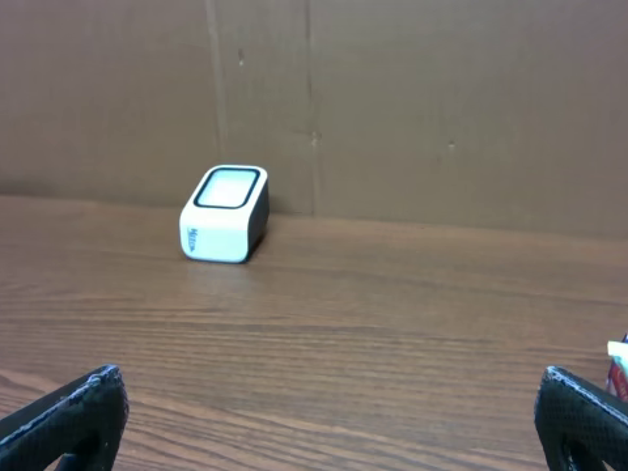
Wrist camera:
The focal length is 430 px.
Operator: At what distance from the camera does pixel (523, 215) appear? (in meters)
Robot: Roughly 0.575 meters from the viewpoint.
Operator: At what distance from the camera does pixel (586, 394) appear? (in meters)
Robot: Roughly 0.076 meters from the viewpoint.
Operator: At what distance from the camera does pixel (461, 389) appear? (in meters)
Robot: Roughly 0.330 meters from the viewpoint.
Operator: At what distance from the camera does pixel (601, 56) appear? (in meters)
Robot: Roughly 0.478 meters from the viewpoint.
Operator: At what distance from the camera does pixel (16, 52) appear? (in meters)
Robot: Roughly 0.692 meters from the viewpoint.
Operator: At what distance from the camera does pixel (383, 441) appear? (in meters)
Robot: Roughly 0.291 meters from the viewpoint.
